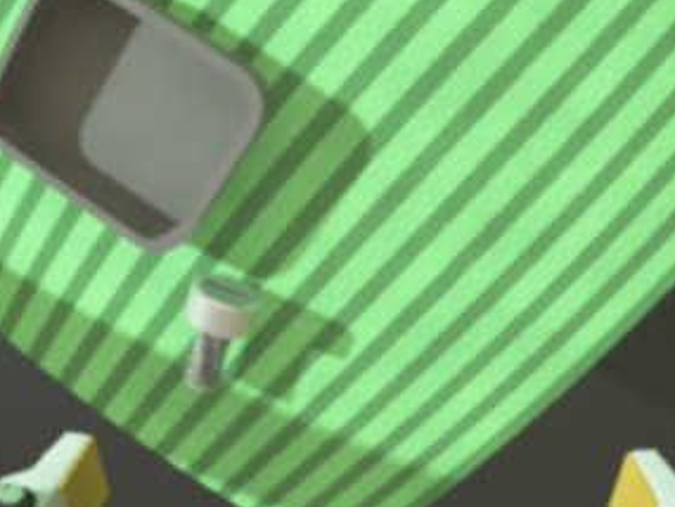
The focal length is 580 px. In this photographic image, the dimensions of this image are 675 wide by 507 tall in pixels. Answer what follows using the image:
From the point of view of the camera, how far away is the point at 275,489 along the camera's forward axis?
374 millimetres

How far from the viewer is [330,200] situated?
0.30 m

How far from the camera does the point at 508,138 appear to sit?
0.29m

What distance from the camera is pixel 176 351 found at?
339 mm

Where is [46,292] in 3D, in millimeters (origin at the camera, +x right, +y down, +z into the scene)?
(-181, 24, 329)

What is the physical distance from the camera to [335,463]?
0.36m

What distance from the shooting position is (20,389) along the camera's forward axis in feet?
4.76

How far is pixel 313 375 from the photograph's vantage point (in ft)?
1.12

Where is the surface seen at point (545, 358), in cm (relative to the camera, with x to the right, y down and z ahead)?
(12.6, 6.4, 33.3)

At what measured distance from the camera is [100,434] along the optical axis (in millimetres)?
1487
